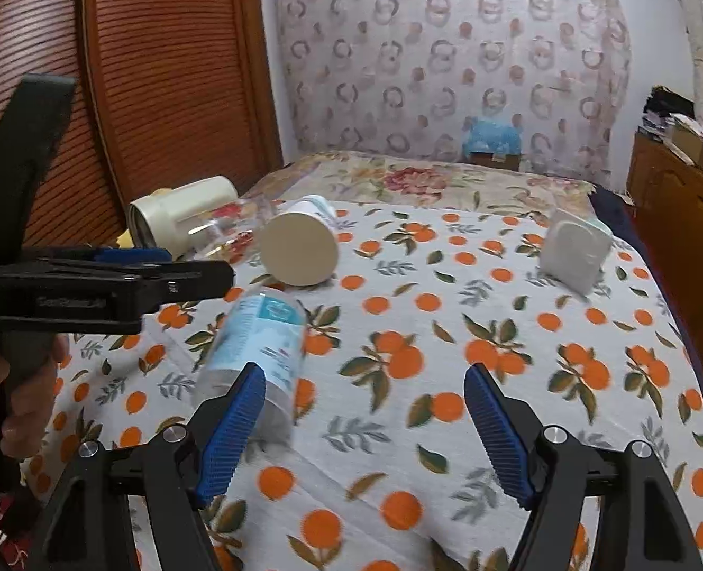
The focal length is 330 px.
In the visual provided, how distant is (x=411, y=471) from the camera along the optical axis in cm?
15.3

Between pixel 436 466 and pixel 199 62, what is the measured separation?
1330mm

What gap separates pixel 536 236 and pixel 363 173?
1.092 metres

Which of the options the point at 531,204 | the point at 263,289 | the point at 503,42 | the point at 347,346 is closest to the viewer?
the point at 263,289

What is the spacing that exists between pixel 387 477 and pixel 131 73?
3.738ft

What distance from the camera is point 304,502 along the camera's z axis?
14.4 centimetres

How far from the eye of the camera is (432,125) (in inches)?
75.22

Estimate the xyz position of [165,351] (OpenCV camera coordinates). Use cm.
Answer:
(-16.0, 5.7, 24.3)

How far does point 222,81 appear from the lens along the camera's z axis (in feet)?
3.410

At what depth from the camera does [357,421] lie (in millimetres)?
183

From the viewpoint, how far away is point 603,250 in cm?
21.4

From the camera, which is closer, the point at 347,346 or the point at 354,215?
the point at 347,346

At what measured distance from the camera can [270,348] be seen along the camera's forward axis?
6.71 inches

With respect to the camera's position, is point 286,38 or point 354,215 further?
point 286,38

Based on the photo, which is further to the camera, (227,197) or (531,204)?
(531,204)

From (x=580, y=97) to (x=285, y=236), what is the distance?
6.960 feet

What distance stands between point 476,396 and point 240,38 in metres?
1.508

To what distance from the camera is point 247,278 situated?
0.317 m

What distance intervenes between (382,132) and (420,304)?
2.098 metres

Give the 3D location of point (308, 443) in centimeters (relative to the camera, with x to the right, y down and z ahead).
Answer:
(-2.6, 9.2, 17.4)

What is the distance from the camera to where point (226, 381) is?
150mm

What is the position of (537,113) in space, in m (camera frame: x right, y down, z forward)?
(1.149, -1.077, 1.577)

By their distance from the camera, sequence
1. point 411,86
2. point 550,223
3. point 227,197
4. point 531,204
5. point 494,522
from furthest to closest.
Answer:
1. point 411,86
2. point 531,204
3. point 227,197
4. point 550,223
5. point 494,522
